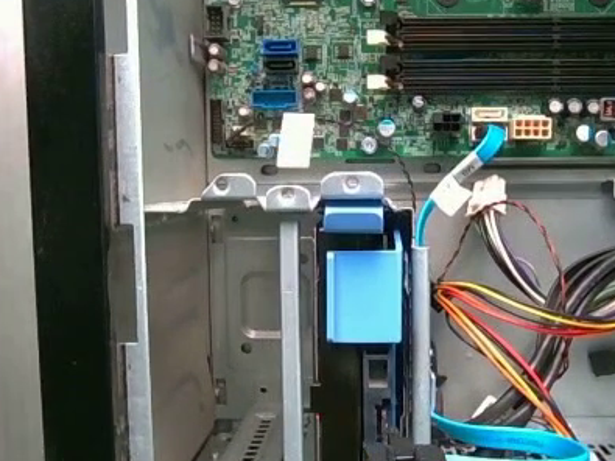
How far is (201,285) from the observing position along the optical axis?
314 mm

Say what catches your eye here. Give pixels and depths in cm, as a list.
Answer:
- disk (363, 295): 17.1 cm

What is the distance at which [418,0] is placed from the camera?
0.299 meters

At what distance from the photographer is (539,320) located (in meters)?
0.247

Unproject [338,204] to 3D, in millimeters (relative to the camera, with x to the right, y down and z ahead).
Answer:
(9, -7, 173)

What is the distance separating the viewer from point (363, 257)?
171 mm

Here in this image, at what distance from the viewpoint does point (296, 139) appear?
0.251m

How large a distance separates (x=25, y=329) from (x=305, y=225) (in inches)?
9.32

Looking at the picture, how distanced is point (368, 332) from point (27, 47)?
11.5 cm

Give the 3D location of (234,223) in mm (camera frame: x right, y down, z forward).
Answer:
(-38, -4, 331)

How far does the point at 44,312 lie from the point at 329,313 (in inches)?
2.92

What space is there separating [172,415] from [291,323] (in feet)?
0.333

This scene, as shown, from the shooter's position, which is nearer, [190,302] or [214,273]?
[190,302]

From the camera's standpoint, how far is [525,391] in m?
0.247

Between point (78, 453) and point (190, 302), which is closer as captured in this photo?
point (78, 453)

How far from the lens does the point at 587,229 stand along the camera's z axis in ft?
1.020

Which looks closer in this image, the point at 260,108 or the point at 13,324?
the point at 260,108

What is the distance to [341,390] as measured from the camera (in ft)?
0.586
